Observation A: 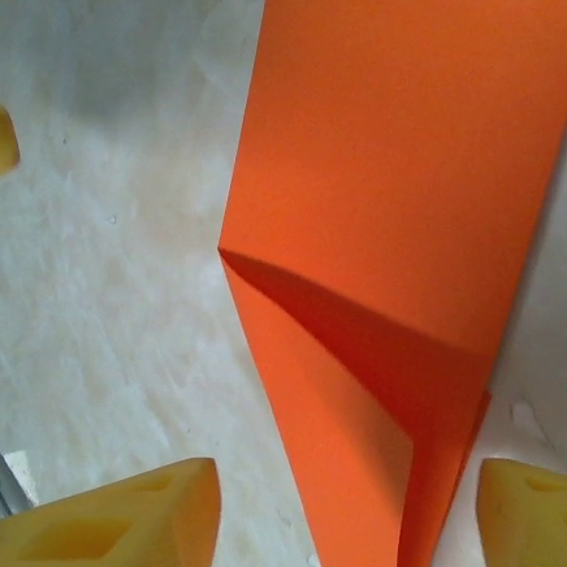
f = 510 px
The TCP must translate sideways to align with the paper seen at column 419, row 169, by 1.7 centimetres to the right.
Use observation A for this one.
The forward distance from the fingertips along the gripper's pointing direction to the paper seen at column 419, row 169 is 5.4 centimetres.
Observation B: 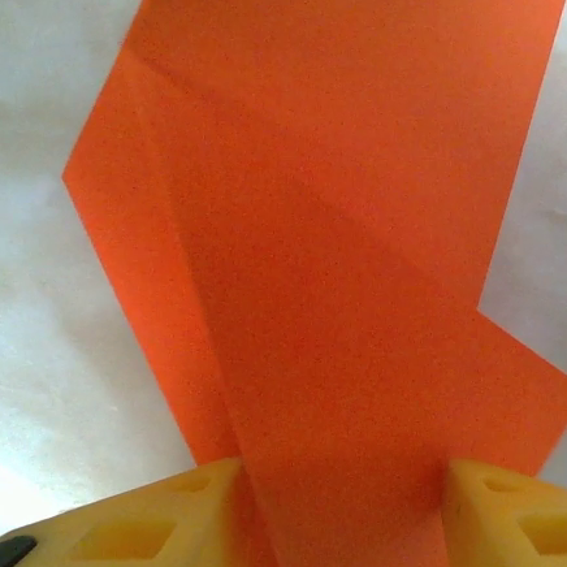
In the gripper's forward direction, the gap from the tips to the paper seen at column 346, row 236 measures 4.3 centimetres.
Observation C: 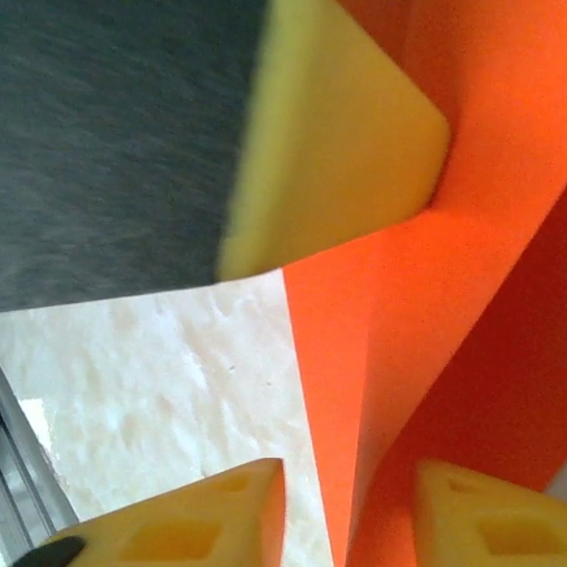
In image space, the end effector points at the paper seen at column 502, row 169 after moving up.
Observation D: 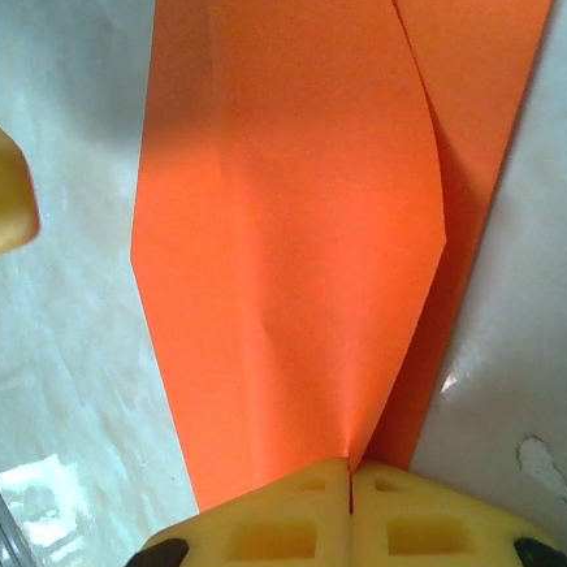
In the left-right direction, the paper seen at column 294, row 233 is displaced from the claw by 1.0 centimetres to the left.
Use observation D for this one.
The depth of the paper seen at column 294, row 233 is 9.2 centimetres.
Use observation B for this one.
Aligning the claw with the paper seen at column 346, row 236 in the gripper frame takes 0.0 centimetres to the left and 3.3 centimetres up.
